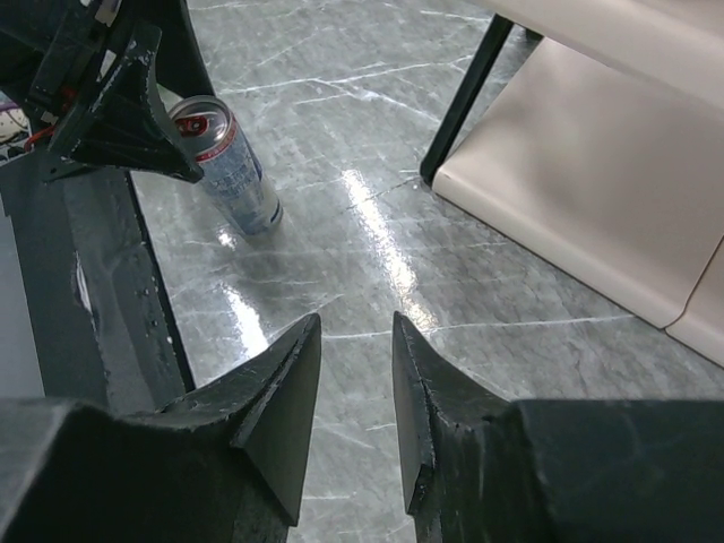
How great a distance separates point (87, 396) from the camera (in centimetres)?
38.0

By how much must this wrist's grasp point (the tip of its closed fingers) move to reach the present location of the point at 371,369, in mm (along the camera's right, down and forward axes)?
(6, 66, 225)

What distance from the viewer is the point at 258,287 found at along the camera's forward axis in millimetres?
407

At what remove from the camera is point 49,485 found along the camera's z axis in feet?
0.102

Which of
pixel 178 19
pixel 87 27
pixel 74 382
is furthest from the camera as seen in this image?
pixel 74 382

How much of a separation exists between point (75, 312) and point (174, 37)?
270mm

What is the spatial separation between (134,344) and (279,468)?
1.200 ft

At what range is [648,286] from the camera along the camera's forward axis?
0.353 meters

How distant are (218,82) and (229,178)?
223 mm

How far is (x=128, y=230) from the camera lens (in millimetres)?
435

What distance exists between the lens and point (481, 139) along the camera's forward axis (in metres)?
0.412

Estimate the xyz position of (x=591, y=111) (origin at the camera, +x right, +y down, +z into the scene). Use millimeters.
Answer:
(207, -148, 414)

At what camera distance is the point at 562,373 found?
361mm

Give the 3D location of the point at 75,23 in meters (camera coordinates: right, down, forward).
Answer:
(-0.141, -0.117, 0.210)

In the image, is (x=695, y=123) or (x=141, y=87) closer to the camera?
(x=141, y=87)

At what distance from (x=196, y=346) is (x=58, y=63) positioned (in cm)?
24.3

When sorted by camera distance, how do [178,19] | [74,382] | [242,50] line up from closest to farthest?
[178,19], [74,382], [242,50]

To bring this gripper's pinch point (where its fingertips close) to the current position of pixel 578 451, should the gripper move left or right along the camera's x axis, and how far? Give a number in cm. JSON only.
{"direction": "right", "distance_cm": 2.0}

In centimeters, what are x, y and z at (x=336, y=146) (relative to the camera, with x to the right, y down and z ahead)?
(-3.5, -12.5, 45.3)

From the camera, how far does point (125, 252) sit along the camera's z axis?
0.426 m

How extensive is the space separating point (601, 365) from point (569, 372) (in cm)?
2.7

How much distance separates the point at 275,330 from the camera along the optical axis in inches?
15.43

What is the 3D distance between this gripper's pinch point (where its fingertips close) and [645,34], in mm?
177

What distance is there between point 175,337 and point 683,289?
0.429 m

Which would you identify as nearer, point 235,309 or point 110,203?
point 235,309

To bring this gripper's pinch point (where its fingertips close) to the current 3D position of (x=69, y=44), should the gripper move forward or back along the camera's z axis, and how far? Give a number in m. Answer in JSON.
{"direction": "forward", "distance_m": 0.066}

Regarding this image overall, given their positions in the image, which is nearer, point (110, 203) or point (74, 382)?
point (74, 382)
